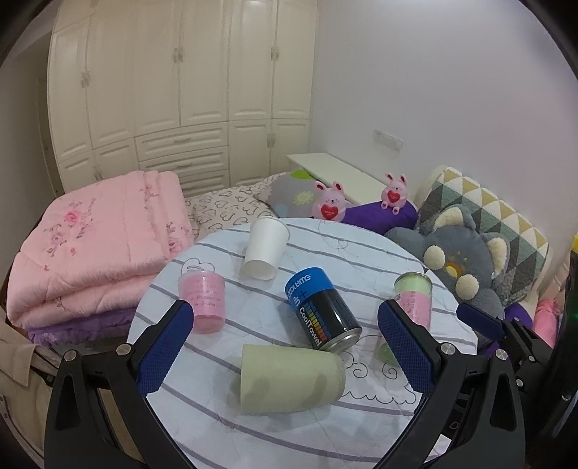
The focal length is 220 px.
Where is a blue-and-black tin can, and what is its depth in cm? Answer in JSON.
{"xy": [330, 326], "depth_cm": 23.3}
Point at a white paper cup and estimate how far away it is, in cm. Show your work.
Location: (270, 233)
Edges: (258, 279), (273, 217)
Size in pixels = √((273 − 258)² + (279 − 217)²) = 64 px
Actual size ≈ 10.4 cm
Distance from the camera = focal length × actual size / size in pixels = 220 × 10.4 / 64 = 35.8 cm
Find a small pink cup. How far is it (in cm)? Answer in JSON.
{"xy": [201, 289], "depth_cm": 26.1}
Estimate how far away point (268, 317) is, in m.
0.298
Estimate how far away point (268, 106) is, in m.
1.665
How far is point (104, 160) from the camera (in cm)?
127.2
